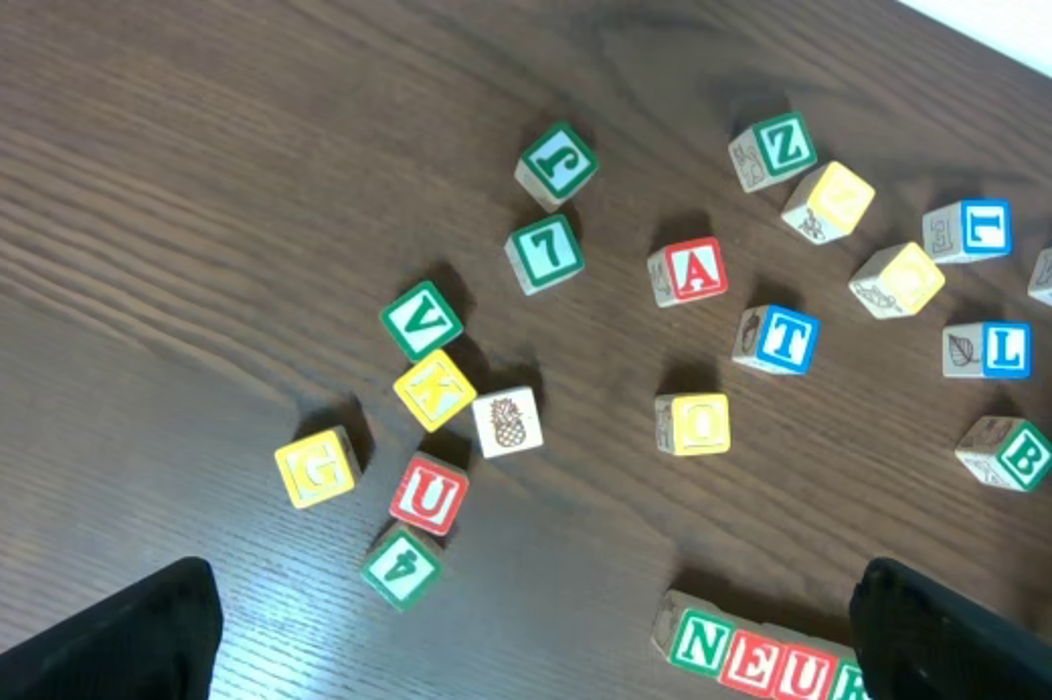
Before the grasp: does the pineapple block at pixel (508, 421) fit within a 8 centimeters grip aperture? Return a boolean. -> true
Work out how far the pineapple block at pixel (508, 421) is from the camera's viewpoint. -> Depth: 32.5 centimeters.
